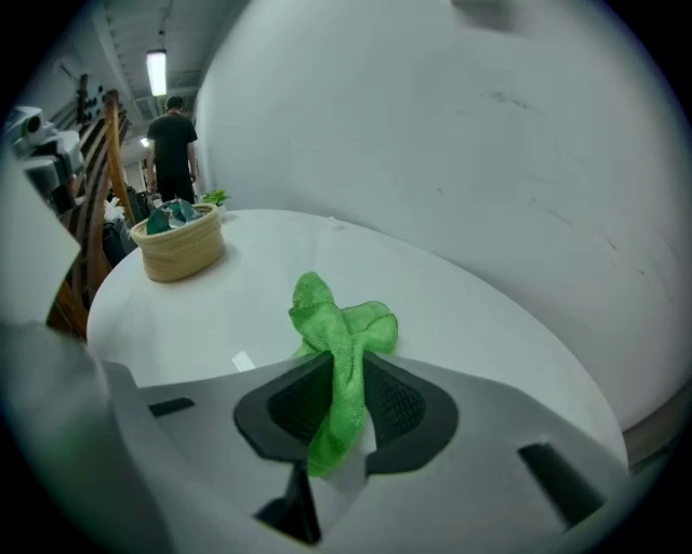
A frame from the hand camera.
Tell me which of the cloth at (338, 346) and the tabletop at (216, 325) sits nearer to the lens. The cloth.
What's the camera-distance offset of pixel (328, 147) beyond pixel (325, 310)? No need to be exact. Approximately 24 centimeters.
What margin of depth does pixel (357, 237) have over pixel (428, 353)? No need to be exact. Approximately 20 centimeters.
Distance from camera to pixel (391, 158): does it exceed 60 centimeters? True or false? False.
